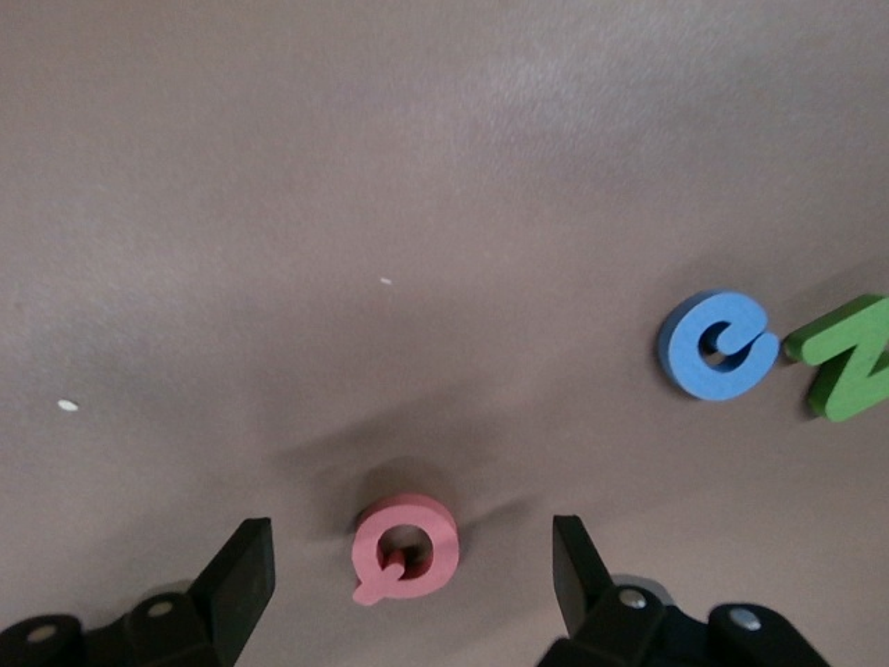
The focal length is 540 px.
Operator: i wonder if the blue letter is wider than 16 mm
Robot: Yes.
